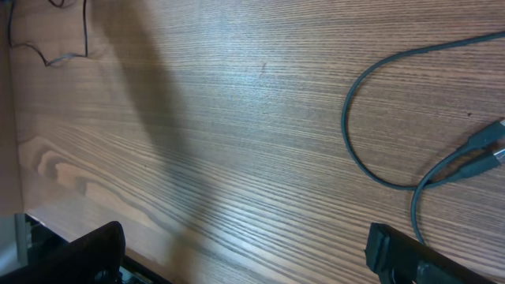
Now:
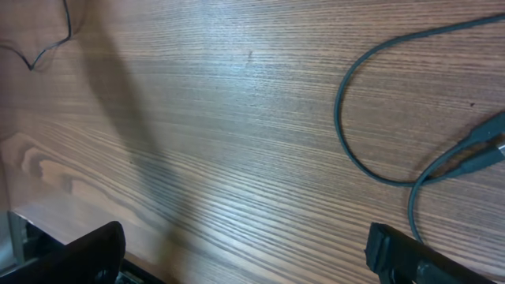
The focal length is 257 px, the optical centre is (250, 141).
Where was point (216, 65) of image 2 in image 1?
[231, 76]
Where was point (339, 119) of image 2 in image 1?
[346, 127]
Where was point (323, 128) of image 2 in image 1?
[331, 135]
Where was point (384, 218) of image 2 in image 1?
[389, 221]
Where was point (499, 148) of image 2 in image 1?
[494, 154]
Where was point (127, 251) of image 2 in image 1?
[137, 252]
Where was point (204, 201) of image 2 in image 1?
[216, 204]
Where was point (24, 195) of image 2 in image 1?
[38, 197]
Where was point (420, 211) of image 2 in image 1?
[422, 214]
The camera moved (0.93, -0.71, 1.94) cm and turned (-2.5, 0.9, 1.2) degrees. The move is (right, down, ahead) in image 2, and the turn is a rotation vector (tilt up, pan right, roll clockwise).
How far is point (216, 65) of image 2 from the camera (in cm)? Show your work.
Match in image 1: (231, 76)
Lens distortion: small
Without the rotation = (231, 76) rotated by (2.5, -0.9, -1.2) degrees = (225, 64)
Disparity in x = 225 - 216 = 9 px, too small to triangulate
Depth by eye ≈ 29.9 cm
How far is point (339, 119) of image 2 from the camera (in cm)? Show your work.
Match in image 1: (346, 127)
Lens distortion: small
Without the rotation = (346, 127) rotated by (2.5, -0.9, -1.2) degrees = (341, 114)
Disparity in y = 114 - 119 = -5 px, too small to triangulate
Depth by eye ≈ 24.3 cm
